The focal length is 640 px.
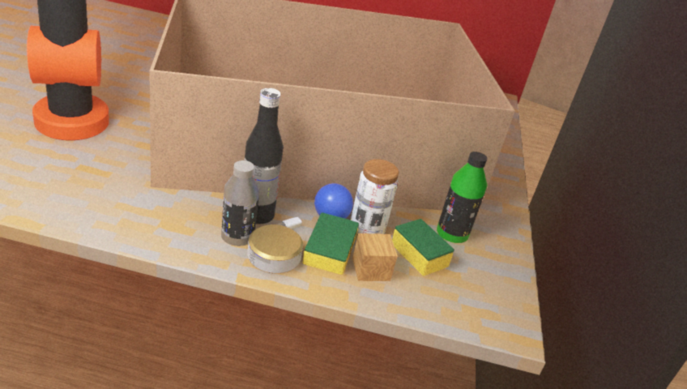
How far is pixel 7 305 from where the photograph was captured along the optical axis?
1.961m

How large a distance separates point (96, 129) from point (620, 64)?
1085 mm

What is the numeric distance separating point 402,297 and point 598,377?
1.280 feet

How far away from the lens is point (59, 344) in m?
1.879

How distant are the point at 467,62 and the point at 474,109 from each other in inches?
10.87

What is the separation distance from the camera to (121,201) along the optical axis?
3.474ft

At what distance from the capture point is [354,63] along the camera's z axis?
1.429 m

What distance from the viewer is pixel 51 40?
3.583 ft

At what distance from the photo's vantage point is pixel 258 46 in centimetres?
138.5

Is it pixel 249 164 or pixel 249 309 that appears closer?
pixel 249 164

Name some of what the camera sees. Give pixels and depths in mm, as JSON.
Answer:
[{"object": "plug", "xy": [292, 223], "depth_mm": 1067}, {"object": "sponge", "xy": [330, 243], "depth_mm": 1008}, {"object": "cube", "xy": [374, 257], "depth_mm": 972}, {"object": "can", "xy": [275, 249], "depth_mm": 972}]

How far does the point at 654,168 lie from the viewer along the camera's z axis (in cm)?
106.2

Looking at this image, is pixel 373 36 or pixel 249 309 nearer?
pixel 373 36

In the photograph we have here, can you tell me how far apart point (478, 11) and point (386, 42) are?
0.320 meters

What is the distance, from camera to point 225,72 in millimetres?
1414

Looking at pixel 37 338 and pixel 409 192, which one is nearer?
pixel 409 192

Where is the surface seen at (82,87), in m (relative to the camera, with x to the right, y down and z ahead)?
(-0.476, -0.194, 1.158)

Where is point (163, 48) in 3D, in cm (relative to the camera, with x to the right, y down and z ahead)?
(-30.6, -24.8, 107.8)
